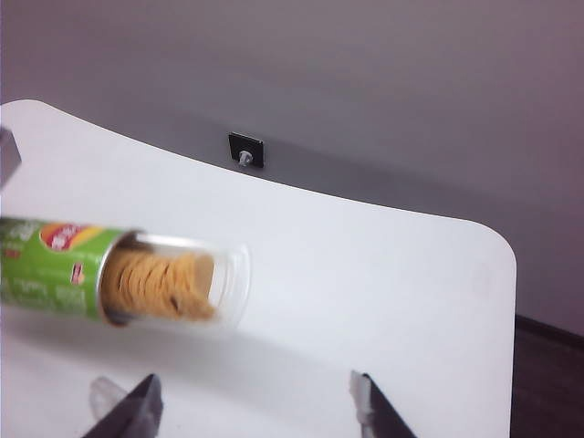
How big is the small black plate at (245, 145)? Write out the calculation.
Real size ~ 9.2 cm
Edges: (229, 147), (263, 153)
Size in the image = sqrt((263 - 229)**2 + (153 - 147)**2) = 35 px
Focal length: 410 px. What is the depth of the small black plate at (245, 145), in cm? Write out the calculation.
Depth = focal length * real size / size in the image = 410 * 9.2 / 35 = 107.8 cm
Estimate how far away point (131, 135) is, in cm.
118.6
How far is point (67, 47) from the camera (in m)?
1.007
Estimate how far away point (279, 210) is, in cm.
51.4
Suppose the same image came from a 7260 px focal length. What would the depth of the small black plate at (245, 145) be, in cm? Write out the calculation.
Depth = focal length * real size / size in the image = 7260 * 9.2 / 35 = 1908.3 cm
